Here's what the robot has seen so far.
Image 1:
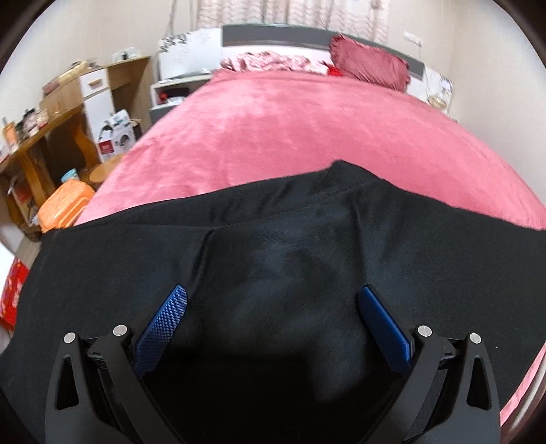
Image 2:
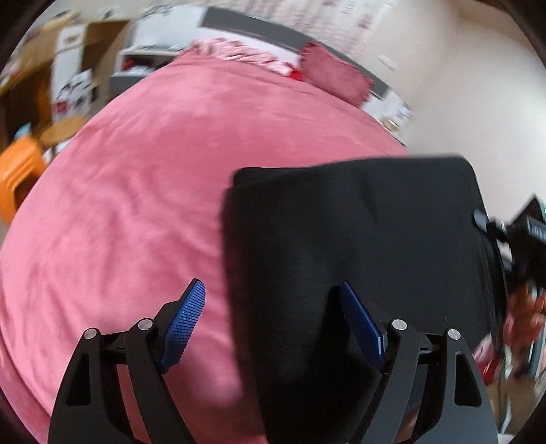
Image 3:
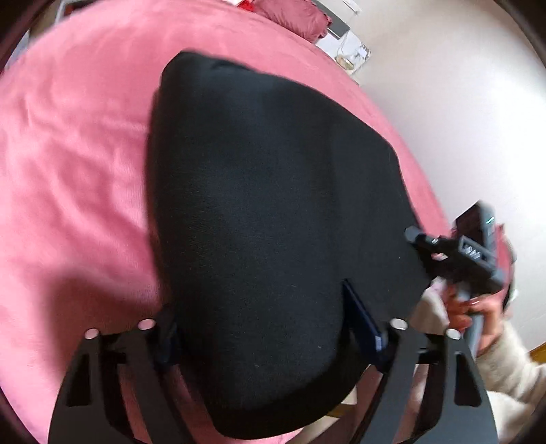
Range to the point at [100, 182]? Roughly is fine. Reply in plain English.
The camera is separated from the point at [100, 182] by 9 cm.
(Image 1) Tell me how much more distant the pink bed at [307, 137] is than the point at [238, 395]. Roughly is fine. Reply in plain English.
With the point at [238, 395] set to zero depth, the pink bed at [307, 137] sits at 19 cm.
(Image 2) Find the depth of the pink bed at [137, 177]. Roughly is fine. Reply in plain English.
Relative to the camera, the pink bed at [137, 177] sits at a depth of 21 cm.
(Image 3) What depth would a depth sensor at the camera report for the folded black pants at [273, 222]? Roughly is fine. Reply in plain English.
From where the picture was taken, the folded black pants at [273, 222] is about 10 cm away.
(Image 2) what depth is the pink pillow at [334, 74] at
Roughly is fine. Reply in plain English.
The range from the camera to the pink pillow at [334, 74] is 134 cm.
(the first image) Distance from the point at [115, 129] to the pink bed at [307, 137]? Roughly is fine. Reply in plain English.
A straight line from the pink bed at [307, 137] to the point at [115, 129] would be 129 cm long.
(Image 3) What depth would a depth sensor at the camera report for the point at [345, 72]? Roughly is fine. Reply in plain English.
The distance from the camera to the point at [345, 72] is 118 cm.
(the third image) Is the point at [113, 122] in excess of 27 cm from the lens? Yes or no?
no
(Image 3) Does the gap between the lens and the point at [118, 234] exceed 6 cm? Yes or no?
yes
